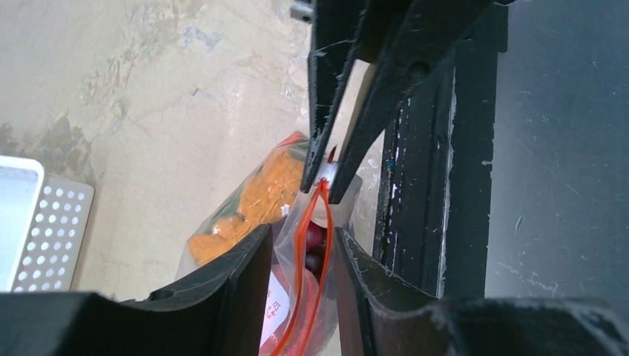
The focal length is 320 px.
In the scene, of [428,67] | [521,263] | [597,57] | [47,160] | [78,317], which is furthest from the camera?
[47,160]

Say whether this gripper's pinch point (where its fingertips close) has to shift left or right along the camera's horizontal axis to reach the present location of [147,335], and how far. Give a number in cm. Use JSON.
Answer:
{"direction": "left", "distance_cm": 1.8}

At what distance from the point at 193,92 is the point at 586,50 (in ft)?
1.636

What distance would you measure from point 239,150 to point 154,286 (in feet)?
0.633

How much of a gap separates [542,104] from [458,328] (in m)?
0.444

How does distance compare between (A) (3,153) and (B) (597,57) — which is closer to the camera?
(B) (597,57)

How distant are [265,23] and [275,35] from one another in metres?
0.026

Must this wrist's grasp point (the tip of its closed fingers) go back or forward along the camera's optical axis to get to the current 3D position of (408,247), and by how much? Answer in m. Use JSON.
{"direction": "forward", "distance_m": 0.218}

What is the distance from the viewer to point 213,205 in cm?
39.5

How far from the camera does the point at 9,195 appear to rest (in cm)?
41.5

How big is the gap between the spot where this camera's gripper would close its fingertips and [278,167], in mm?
147

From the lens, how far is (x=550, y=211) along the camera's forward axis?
356 millimetres

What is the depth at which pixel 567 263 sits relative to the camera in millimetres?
345

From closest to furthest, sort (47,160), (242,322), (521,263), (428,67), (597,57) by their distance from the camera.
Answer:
(242,322) → (428,67) → (521,263) → (597,57) → (47,160)

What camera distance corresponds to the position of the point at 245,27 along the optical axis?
44.1cm

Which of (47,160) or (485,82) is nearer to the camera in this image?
(485,82)

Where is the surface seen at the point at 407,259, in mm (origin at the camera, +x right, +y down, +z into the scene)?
(101, 92, 363)

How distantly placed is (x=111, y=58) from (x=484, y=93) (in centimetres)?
50.5

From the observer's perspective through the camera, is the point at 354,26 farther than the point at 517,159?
No

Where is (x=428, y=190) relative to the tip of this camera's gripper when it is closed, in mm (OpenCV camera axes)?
(136, -12, 227)

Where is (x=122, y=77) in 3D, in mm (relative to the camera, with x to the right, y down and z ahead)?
(-274, -142, 442)

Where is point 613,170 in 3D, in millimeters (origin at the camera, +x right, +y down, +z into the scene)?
(334, -10, 360)

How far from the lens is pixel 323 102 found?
133 millimetres

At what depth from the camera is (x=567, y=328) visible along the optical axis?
0.031 meters

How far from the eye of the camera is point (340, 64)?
12.2 centimetres

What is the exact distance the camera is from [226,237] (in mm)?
273

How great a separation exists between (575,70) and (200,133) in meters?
0.473
